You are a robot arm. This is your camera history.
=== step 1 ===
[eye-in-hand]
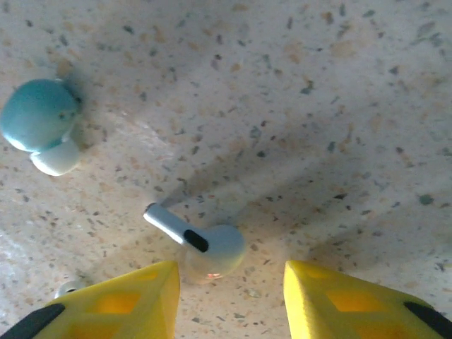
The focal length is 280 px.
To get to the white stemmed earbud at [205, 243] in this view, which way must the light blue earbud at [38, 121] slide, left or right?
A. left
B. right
B
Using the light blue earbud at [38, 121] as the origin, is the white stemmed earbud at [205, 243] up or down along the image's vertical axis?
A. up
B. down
B
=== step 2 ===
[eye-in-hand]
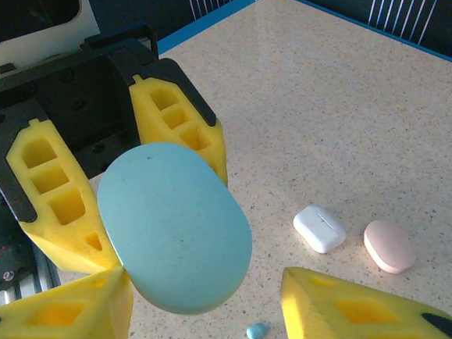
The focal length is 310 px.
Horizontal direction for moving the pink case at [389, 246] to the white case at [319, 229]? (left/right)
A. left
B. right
A
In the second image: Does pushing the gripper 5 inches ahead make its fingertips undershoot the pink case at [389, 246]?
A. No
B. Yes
B
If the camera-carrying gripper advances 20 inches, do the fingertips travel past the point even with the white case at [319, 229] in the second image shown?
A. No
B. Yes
B
